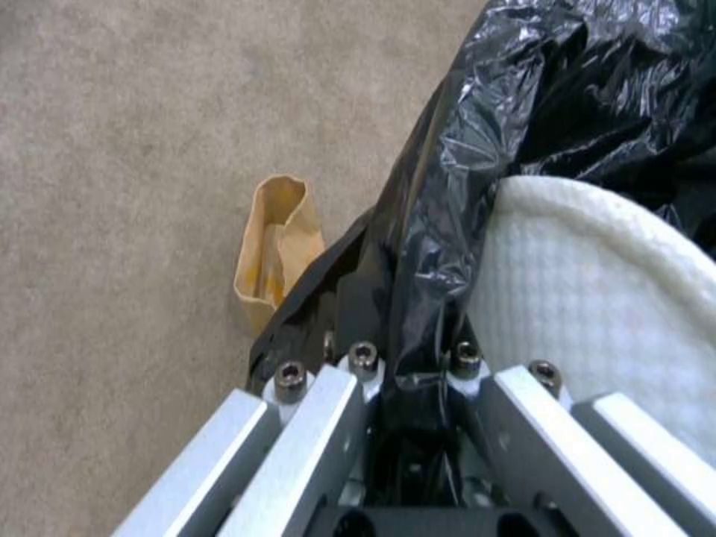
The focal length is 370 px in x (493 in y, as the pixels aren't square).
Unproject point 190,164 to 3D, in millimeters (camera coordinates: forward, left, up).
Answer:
(560, 256, 118)

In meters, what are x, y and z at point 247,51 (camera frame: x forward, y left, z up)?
(0.689, 0.208, 0.305)

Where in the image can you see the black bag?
(447, 223)

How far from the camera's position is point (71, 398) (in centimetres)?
39.9

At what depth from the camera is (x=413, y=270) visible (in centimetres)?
10.1

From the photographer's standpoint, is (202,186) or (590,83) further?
(202,186)

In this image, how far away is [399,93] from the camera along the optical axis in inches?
30.40

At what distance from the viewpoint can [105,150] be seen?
1.731ft

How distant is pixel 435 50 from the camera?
875mm

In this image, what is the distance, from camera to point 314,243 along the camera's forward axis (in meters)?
0.534

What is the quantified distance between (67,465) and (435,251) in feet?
1.477

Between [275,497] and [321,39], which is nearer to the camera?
[275,497]

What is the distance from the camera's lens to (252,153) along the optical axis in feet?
1.973

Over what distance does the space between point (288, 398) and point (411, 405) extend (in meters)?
0.031

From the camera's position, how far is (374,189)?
644 millimetres

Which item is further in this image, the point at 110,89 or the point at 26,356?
the point at 110,89

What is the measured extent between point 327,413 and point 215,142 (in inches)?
22.98

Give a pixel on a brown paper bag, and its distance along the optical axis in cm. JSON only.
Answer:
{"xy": [276, 247], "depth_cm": 50.8}

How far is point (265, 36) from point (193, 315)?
1.516 ft
